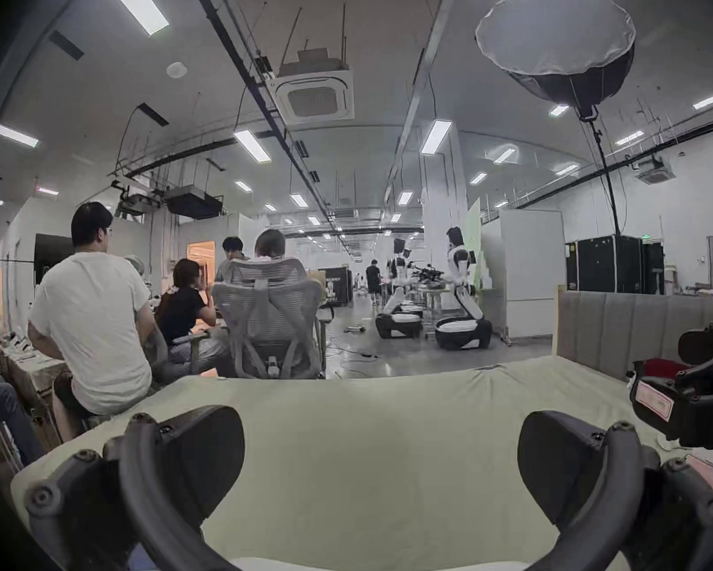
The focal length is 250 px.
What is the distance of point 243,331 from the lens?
1108mm

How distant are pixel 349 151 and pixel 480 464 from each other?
24.936ft

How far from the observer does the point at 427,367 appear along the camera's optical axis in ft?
7.72

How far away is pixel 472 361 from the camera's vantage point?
2.34m

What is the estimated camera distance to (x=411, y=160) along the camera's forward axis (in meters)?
6.55

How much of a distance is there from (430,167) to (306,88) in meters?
4.21

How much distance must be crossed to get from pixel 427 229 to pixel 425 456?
5801 millimetres

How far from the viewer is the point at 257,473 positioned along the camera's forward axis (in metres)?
0.46

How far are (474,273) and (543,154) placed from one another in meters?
6.21

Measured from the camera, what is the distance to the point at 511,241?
270.0 cm

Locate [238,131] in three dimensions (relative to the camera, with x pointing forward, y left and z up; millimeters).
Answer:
(3231, 1905, 2410)

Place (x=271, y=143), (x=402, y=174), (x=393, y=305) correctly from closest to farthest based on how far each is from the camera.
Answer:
(x=393, y=305), (x=271, y=143), (x=402, y=174)

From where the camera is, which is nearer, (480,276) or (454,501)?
(454,501)

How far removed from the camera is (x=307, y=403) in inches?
33.33

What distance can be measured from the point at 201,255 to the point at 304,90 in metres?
5.77

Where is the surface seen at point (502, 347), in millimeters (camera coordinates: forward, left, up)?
(2597, -1739, -748)

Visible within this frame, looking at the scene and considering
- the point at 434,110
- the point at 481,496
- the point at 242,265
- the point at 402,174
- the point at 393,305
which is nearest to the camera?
the point at 481,496

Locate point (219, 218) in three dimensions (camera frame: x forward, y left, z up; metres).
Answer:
(6.446, 3.972, 1.928)

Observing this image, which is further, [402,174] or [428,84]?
[402,174]

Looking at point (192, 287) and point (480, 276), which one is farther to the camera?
point (480, 276)

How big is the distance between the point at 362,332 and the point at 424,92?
511.0 cm

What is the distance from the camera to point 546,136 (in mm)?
4823

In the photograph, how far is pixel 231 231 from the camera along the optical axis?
6.43 meters
